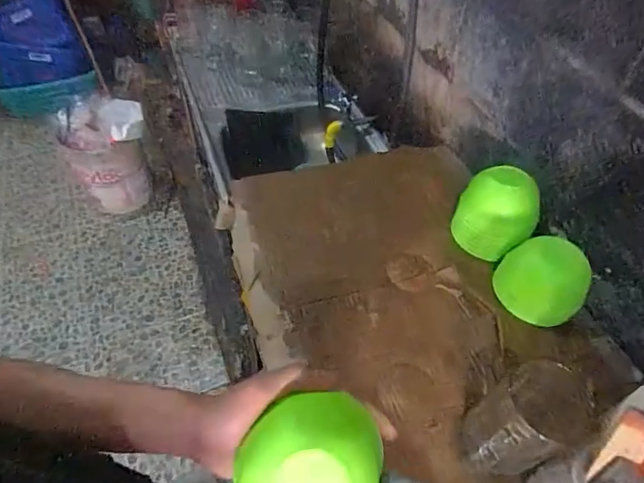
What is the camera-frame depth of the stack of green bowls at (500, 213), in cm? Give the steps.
Opposite edges: (495, 166), (495, 262)
Real span parallel to the image plane ≈ 13.6 cm
Apparent span = 262 − 166 = 96 px
Focal length ≈ 450 px
Distance = focal length × real span / apparent span = 450 × 13.6 / 96 = 63.8 cm
